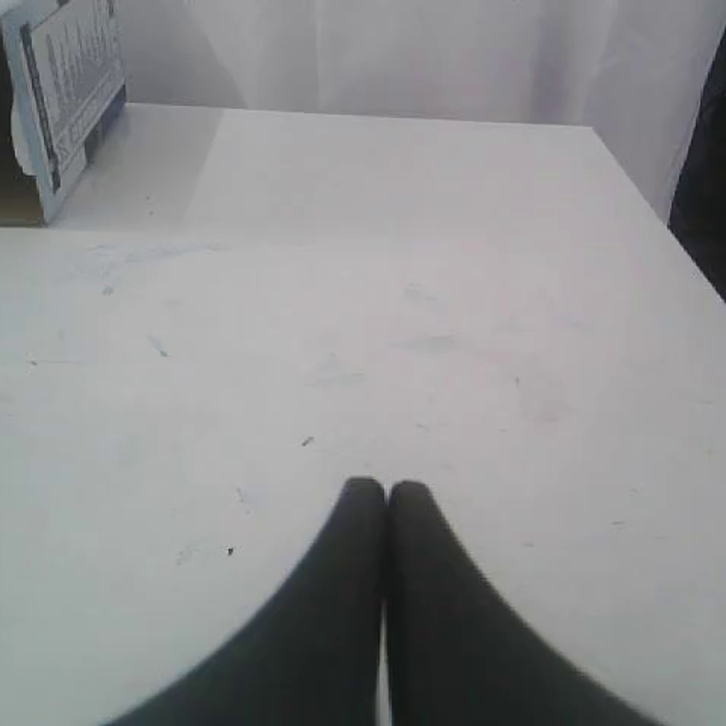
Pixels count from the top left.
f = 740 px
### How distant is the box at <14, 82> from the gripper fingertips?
424 millimeters

